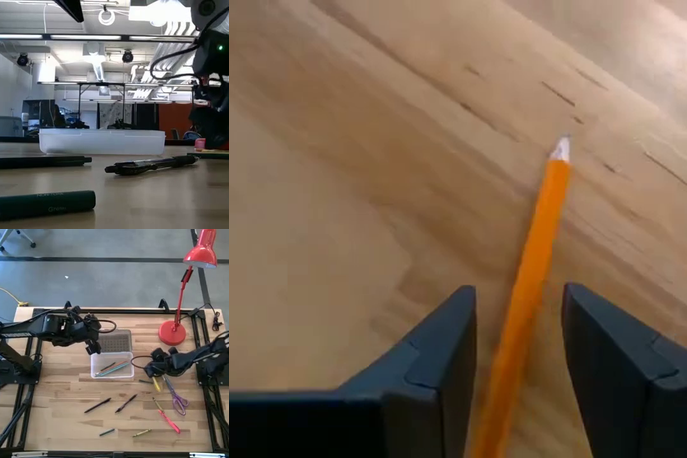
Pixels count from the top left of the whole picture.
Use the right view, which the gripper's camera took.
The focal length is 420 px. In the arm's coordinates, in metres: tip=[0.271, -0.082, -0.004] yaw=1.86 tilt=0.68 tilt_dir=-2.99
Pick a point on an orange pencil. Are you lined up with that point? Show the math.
Orange pencil: pixel (537, 242)
Where the gripper would land, going straight down: (511, 304)
Gap right in the image ≈ 0.008 m
Gap up in the image ≈ 0.020 m
Image right, in the arm's axes = (cos(yaw), sin(yaw)) = (cos(1.86), sin(1.86)) = (-0.285, 0.958)
Image up, in the arm's axes = (-sin(yaw), cos(yaw)) = (-0.958, -0.285)
Move = gap right × image right + gap up × image up = 0.008 × (-0.285, 0.958) + 0.020 × (-0.958, -0.285) = (-0.021, 0.002) m
New position = tip + move = (0.271, -0.082) + (-0.021, 0.002) = (0.250, -0.080) m
Length of the move = √((-0.021)² + 0.002²) = 0.021 m
Lined up (within 0.02 m)? 0.021 ≥ 0.02, so no
